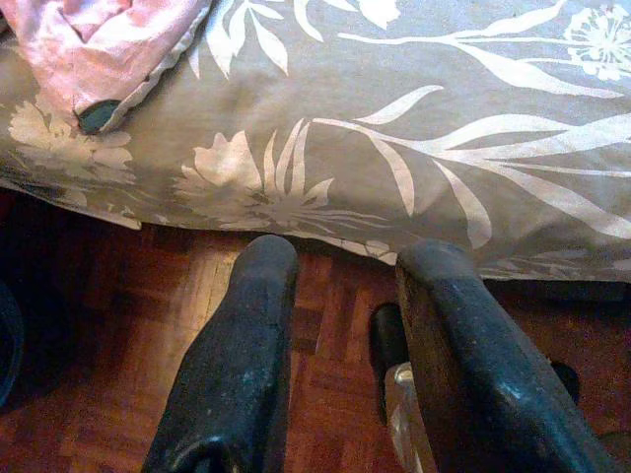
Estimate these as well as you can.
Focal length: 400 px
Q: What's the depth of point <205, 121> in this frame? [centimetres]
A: 26.7 cm
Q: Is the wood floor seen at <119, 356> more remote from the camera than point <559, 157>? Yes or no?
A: Yes
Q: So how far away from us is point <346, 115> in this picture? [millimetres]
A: 255 mm
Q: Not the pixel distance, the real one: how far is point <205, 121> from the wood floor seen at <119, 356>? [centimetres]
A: 56.3 cm
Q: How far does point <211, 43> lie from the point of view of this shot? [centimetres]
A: 25.9 cm
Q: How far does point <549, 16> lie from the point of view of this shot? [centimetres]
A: 25.0 cm
